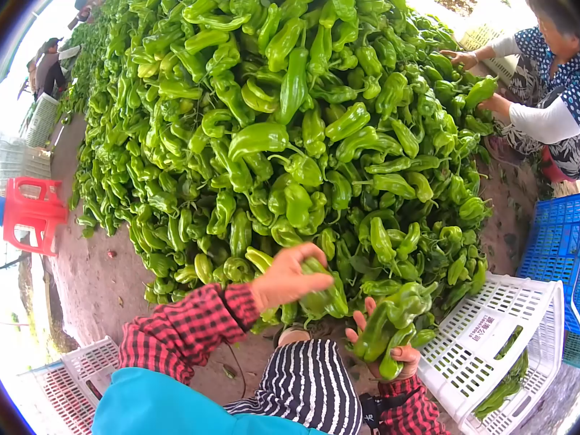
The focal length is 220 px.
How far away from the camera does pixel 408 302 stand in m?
0.230

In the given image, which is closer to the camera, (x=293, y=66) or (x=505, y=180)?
(x=293, y=66)

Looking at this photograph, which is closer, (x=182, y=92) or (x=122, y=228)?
(x=182, y=92)

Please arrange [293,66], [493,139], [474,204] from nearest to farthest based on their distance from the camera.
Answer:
1. [293,66]
2. [474,204]
3. [493,139]

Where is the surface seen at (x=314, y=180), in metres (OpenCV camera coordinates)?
(0.051, -0.076, 0.448)

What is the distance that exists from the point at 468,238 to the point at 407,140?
1.077 feet

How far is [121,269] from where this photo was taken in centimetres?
69.4

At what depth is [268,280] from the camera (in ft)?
0.919

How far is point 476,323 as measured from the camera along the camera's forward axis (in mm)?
383

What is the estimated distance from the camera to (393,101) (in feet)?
1.319

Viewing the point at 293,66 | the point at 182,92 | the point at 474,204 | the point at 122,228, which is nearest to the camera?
the point at 293,66

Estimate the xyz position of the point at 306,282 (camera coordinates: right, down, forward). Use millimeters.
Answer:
(22, 85, 281)

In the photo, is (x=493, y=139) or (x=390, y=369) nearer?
(x=390, y=369)

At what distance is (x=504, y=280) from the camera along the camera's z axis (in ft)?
1.286

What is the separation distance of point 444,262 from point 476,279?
5.87 inches

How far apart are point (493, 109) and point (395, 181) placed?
55.0 cm

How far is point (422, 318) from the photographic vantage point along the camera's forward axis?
1.615ft

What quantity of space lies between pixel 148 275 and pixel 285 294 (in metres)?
0.696

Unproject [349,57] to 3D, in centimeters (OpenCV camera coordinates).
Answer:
(11.5, -32.0, 34.9)

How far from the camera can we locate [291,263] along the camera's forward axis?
0.293m

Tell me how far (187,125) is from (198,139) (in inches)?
3.97

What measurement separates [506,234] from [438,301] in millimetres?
385

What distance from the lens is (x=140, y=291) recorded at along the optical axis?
0.673m
